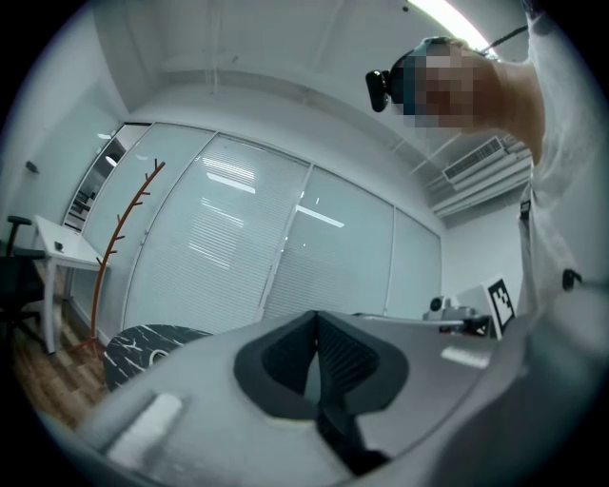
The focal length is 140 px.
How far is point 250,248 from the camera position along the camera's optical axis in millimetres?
1087

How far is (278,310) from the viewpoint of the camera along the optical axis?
40.68 inches

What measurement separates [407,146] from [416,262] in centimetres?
184.1

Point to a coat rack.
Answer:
(117, 237)

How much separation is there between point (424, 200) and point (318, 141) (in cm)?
192.1

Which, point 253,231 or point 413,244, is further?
point 413,244

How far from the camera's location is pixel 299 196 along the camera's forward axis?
1.317 meters

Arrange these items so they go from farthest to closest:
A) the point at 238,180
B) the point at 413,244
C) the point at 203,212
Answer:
the point at 413,244 > the point at 238,180 > the point at 203,212

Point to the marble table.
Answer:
[142, 346]

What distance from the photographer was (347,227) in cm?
137.9

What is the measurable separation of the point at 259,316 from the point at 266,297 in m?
0.155

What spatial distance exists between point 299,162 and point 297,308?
1430 millimetres

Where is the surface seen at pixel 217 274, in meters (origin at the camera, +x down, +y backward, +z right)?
(0.242, -0.964, -0.678)

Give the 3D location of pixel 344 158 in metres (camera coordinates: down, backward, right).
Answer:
(-1.043, -1.601, 0.461)

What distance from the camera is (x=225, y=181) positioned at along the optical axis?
3.770ft

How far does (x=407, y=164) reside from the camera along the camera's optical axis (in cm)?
203.4

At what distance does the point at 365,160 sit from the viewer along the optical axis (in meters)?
1.705

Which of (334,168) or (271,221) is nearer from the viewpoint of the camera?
(271,221)

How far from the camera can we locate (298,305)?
1.084m
